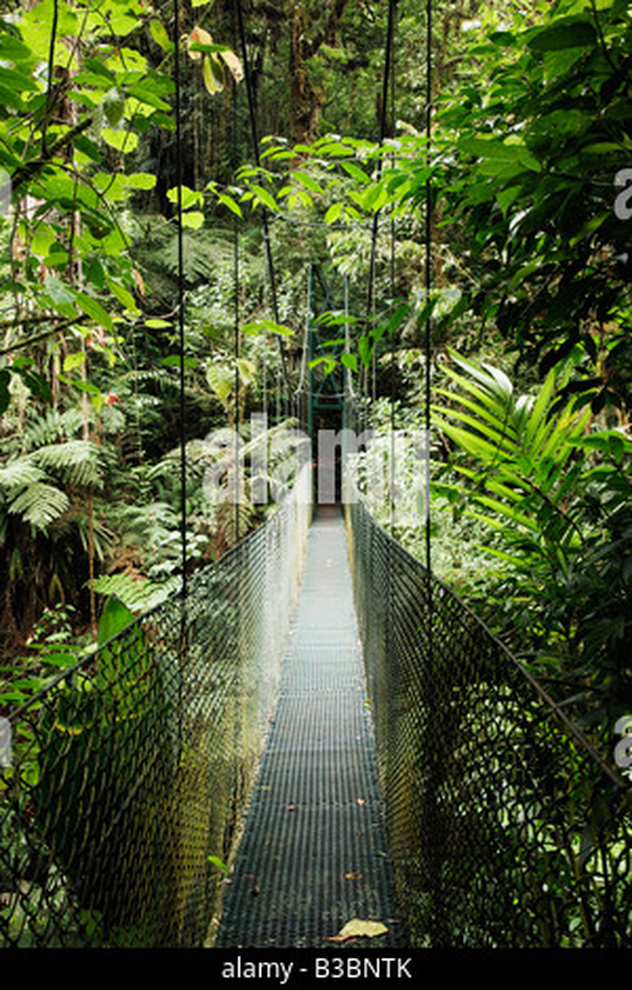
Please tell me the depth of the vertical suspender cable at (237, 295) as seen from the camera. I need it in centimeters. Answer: roughly 433.8 centimeters
